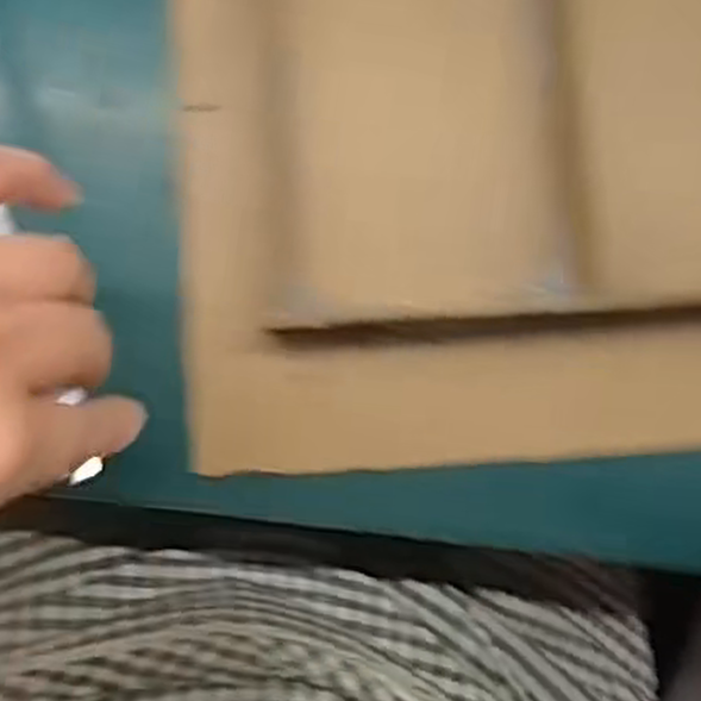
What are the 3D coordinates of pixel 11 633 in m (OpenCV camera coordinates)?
(-0.139, 0.114, 0.389)

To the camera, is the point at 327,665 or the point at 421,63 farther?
the point at 327,665

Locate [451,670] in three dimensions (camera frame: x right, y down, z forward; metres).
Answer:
(0.046, 0.145, 0.438)

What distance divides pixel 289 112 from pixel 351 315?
0.263 ft

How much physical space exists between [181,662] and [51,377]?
0.620ft

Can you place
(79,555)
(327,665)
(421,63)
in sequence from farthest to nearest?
(79,555) → (327,665) → (421,63)

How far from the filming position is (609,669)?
0.483m

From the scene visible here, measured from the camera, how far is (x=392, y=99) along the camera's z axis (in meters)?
0.334

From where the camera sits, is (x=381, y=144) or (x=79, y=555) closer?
(x=381, y=144)

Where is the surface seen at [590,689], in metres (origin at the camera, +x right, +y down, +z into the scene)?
(0.120, 0.167, 0.476)

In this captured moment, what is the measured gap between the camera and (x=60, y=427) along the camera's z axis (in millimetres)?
222

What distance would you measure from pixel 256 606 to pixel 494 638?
0.126 metres

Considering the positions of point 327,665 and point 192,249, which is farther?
point 327,665

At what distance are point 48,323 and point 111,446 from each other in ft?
0.181

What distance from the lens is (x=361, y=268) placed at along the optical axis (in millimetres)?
337

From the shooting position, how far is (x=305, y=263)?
0.338m

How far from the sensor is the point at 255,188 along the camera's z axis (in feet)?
1.112

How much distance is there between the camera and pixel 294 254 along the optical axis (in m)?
0.339

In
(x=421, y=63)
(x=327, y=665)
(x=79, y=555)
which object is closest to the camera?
(x=421, y=63)

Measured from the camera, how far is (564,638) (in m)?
0.471

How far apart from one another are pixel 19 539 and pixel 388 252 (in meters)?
0.220

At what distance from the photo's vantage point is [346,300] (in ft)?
1.108
